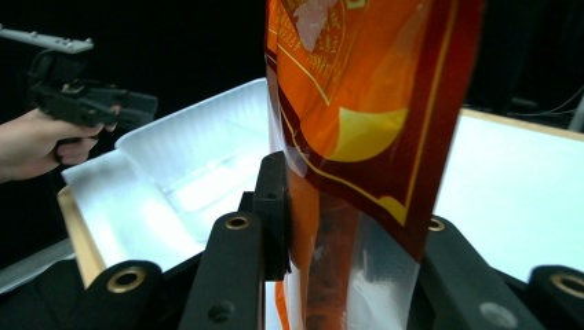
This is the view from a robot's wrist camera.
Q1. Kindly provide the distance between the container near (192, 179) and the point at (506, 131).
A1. 0.437m

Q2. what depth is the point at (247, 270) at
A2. 0.061m

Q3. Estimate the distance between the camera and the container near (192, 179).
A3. 0.410m

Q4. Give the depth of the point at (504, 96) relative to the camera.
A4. 1.481m

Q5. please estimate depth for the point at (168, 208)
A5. 0.361m

